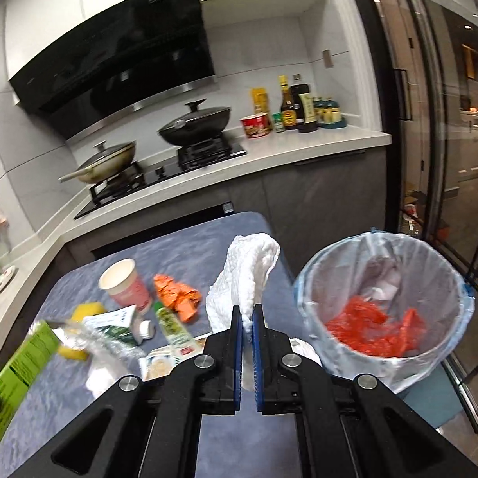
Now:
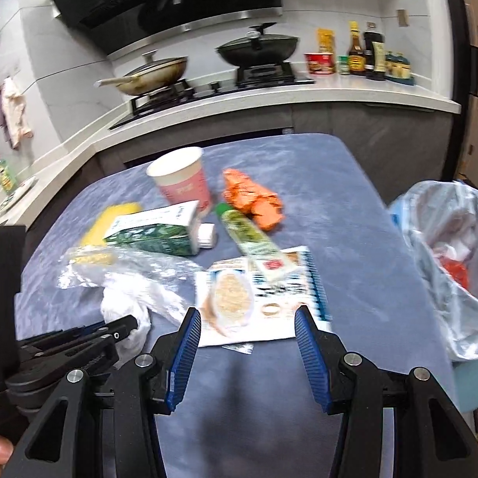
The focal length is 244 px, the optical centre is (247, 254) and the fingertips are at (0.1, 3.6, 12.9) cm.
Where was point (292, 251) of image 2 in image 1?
[201, 338]
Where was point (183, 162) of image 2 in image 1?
[122, 276]
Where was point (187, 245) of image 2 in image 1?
[133, 339]
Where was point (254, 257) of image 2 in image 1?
[174, 346]
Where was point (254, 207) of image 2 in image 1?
[176, 305]
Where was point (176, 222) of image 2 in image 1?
[121, 324]
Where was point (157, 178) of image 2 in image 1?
[106, 290]
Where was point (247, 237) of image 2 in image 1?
[170, 331]
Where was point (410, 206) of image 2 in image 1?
[306, 278]
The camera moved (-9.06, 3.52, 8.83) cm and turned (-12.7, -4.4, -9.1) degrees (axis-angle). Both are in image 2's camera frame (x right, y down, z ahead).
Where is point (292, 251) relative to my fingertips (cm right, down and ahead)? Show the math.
Same point in image 1: (201, 338)
Lens distortion: small
Corrected for the turn = (201, 338) rotated by (12.7, 4.4, 9.1) degrees = (214, 274)
Shift in x = 214 - 292 = -78 px
Pixels from centre = 214 - 247 = -33 px
Depth = (focal length * move right - pixels from centre * move ahead) / shift = (244 * (-9.06) - (-33) * 8.83) / (-78) = (-2210.64 - (-291.39)) / (-78) = -1919.25 / (-78) = 24.6 cm
Right of the camera = (x - centre x) * depth / focal length = (292 - 247) * 24.6 / 244 = 4.5 cm
Down from the camera = (y - centre y) * depth / focal length = (251 - 254) * 24.6 / 244 = -0.3 cm
Offset = (right, down, depth) - fingertips = (4.5, -0.3, 24.6) - (0.1, 3.6, 12.9) = (4.4, -3.9, 11.7) cm
Would the fingertips close on that exact spot? no
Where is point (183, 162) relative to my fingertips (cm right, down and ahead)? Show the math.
Same point in image 1: (122, 276)
Lens distortion: too large to triangulate
Depth ~ 26.3 cm
Right of the camera ~ -7.4 cm
Down from the camera ~ -10.7 cm
Offset = (right, down, depth) - fingertips = (-7.4, -10.7, 26.3) - (0.1, 3.6, 12.9) = (-7.5, -14.3, 13.4) cm
Would the fingertips close on that exact spot? no
